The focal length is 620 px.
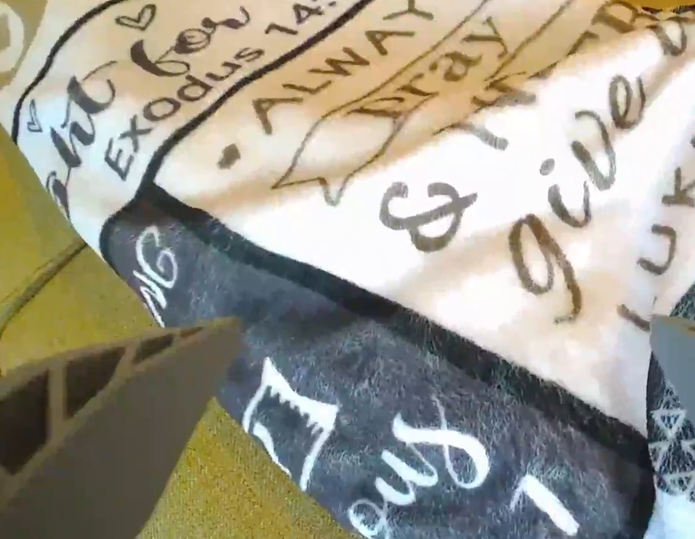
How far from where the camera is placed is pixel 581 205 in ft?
0.844

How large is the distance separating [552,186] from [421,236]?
0.062 m

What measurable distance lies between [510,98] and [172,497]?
0.864 feet

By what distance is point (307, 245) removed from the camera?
0.282 metres

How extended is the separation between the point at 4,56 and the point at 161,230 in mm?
299

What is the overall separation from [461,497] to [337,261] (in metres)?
0.111

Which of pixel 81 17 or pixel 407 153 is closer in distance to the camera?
pixel 407 153

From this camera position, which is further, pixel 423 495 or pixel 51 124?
pixel 51 124

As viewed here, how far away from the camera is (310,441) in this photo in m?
0.282

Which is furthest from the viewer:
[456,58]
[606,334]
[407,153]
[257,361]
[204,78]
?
[204,78]

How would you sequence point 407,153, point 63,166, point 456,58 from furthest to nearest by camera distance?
1. point 63,166
2. point 456,58
3. point 407,153

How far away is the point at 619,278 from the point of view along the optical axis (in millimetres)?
248

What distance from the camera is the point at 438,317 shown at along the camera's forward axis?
0.844 feet

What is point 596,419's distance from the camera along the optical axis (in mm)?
230

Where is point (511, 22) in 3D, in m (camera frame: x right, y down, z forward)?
(0.092, -0.140, 0.327)

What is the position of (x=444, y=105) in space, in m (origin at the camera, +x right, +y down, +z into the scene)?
(0.044, -0.076, 0.282)

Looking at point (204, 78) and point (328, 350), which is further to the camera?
point (204, 78)

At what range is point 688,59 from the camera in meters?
0.243

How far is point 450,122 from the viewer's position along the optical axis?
0.897 ft

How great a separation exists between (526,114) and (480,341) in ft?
0.328

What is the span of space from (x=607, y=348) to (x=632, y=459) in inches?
1.68

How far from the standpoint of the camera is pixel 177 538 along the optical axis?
1.074 feet

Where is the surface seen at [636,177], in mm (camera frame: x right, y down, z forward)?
(126, -38, 252)
